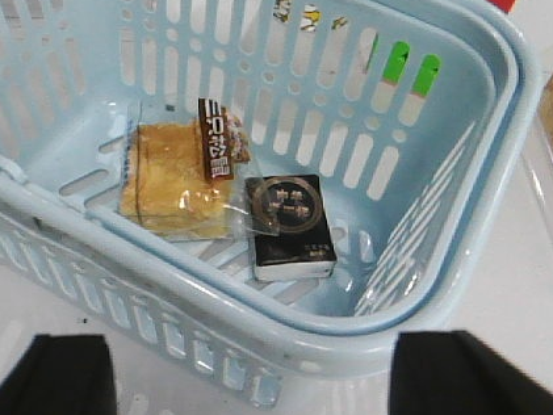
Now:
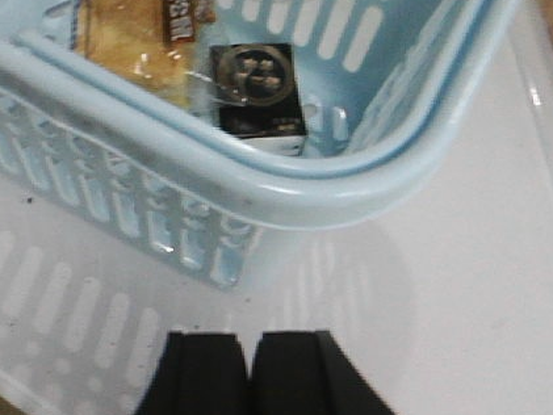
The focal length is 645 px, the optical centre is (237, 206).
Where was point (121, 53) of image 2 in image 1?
[167, 188]
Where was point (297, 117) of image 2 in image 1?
[326, 244]
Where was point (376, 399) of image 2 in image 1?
on the gripper
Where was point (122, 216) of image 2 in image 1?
[169, 338]
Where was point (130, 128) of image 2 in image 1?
[186, 291]
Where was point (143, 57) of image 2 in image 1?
[187, 193]
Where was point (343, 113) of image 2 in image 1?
[369, 238]
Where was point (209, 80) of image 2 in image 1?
[245, 213]
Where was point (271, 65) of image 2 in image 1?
[301, 195]
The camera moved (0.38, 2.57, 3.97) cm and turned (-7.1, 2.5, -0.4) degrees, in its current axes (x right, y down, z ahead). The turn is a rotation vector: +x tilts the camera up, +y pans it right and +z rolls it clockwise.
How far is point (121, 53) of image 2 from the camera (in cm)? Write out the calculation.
Same point in image 1: (167, 188)
Lens distortion: small
Without the rotation = (167, 188) rotated by (7.1, -2.5, 0.4) degrees = (138, 106)
Disparity in y = 106 − 53 = 53 px
Pixels from centre = 106 − 206 = -100 px
Depth = (focal length × move down − pixels from centre × move ahead) / disparity = (645 × 2.57 − (-100) × 3.97) / 53 = (1657.65 − (-397)) / 53 = 2054.65 / 53 = 38.8 cm
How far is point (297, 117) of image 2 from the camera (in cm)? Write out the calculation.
Same point in image 1: (326, 244)
Lens distortion: small
Without the rotation = (326, 244) rotated by (7.1, -2.5, 0.4) degrees = (297, 164)
Disparity in y = 164 − 117 = 47 px
Pixels from centre = 164 − 206 = -42 px
Depth = (focal length × move down − pixels from centre × move ahead) / disparity = (645 × 2.57 − (-42) × 3.97) / 47 = (1657.65 − (-166.74)) / 47 = 1824.39 / 47 = 38.8 cm
